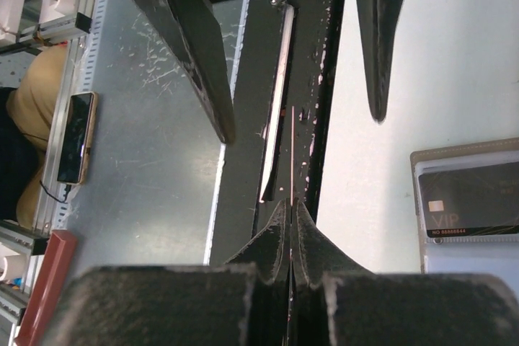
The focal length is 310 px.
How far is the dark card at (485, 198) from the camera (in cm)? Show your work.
Physical size ≈ 5.2 cm
Opposite edges: (481, 167), (490, 234)
Apparent size = sqrt((490 - 481)^2 + (234 - 167)^2) = 68 px
Distance from the camera = focal length * physical size / apparent size = 310 * 5.2 / 68 = 23.7 cm
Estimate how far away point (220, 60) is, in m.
0.15
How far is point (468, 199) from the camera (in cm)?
24.6
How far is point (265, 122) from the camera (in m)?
0.37
